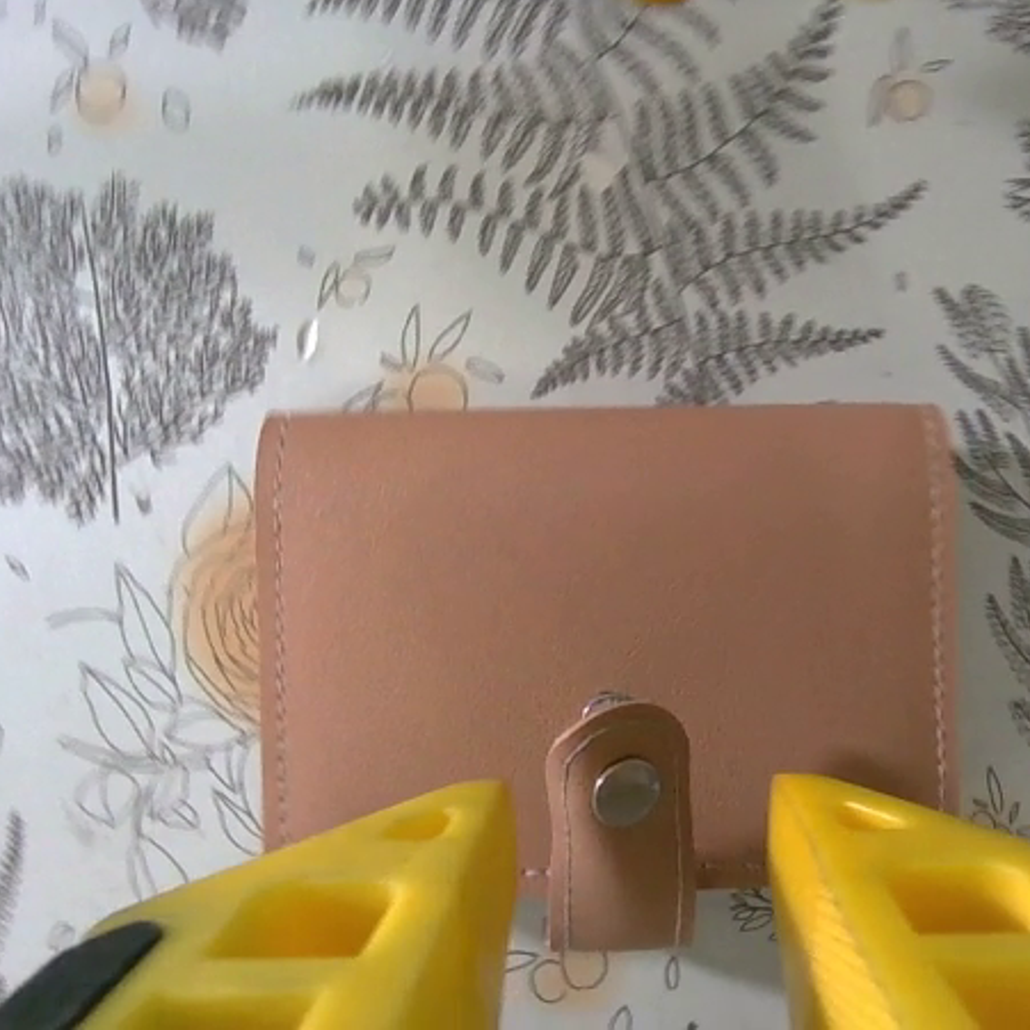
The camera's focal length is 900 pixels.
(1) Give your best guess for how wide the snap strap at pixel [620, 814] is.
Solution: About 1.9 cm.
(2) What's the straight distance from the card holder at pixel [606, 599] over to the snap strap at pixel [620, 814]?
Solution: It's about 3.0 cm.
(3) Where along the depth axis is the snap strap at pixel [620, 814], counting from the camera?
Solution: Depth: 11.8 cm.
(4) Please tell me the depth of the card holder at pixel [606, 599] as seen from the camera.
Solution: About 13.0 cm from the camera.
